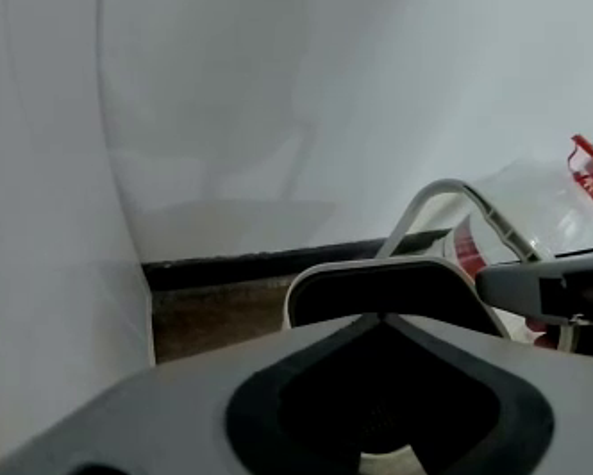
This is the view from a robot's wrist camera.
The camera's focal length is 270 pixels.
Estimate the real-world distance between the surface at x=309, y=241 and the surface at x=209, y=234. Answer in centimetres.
Roughly 18.6 centimeters
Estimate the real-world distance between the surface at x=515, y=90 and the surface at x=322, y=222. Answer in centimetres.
Roughly 40.4 centimeters
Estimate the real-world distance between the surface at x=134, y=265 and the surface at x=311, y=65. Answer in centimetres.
Roughly 36.6 centimeters
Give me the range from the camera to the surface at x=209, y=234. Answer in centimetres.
Roughly 42.5 centimeters
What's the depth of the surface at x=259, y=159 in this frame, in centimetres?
Roughly 32.3 centimeters
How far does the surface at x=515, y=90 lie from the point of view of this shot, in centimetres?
Roughly 29.0 centimeters
